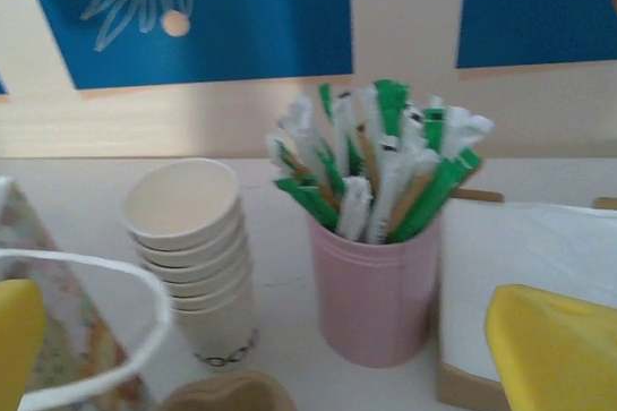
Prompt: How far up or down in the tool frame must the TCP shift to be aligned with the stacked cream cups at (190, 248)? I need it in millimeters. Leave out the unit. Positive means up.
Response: -126

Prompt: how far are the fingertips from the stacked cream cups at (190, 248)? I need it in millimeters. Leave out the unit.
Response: 217

